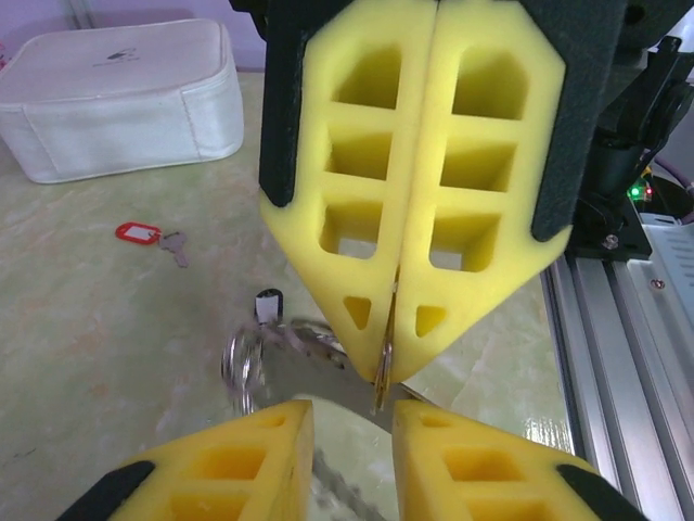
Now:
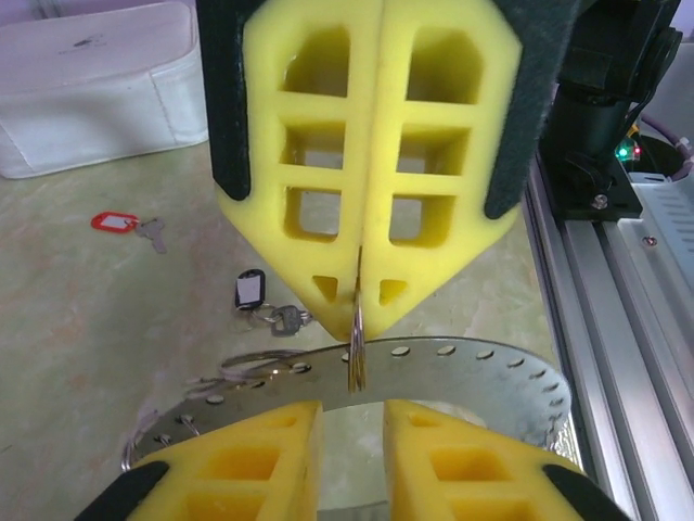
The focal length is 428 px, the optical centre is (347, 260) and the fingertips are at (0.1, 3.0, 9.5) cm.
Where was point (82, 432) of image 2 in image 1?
[103, 440]
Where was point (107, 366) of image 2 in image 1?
[128, 377]
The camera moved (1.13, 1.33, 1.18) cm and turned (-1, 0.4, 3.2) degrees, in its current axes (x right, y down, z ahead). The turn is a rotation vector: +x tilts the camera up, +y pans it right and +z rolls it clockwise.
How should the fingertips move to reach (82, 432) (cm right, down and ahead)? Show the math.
In image 1: (103, 440)
Lens distortion: small
With the camera's turn undone = (103, 440) rotated by (1, -0.4, -3.2) degrees = (111, 445)
Parallax in x = 111 - 82 = 29 px
Pixels from centre = 111 - 347 = -236 px
Depth = (focal length * move right - pixels from centre * move ahead) / parallax = (428 * 1.13 - (-236) * 1.18) / 29 = (483.64 - (-278.48)) / 29 = 762.12 / 29 = 26.3 cm
Right of the camera ≈ -16.5 cm
Down from the camera ≈ 10.7 cm
Offset = (right, down, depth) - fingertips = (-16.5, 10.7, 26.3) - (0.1, 3.0, 9.5) = (-16.6, 7.7, 16.8) cm
If I closed now, would that point be between the fingertips? no
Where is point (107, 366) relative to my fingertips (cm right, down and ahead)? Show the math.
In image 1: (128, 377)
Lens distortion: small
With the camera's turn undone = (128, 377) rotated by (1, -0.4, -3.2) degrees = (132, 381)
Parallax in x = 132 - 107 = 25 px
Pixels from centre = 132 - 347 = -215 px
Depth = (focal length * move right - pixels from centre * move ahead) / parallax = (428 * 1.13 - (-215) * 1.18) / 25 = (483.64 - (-253.7)) / 25 = 737.34 / 25 = 29.5 cm
Right of the camera ≈ -16.7 cm
Down from the camera ≈ 7.4 cm
Offset = (right, down, depth) - fingertips = (-16.7, 7.4, 29.5) - (0.1, 3.0, 9.5) = (-16.8, 4.4, 20.0) cm
If I closed now, would that point be between the fingertips? no
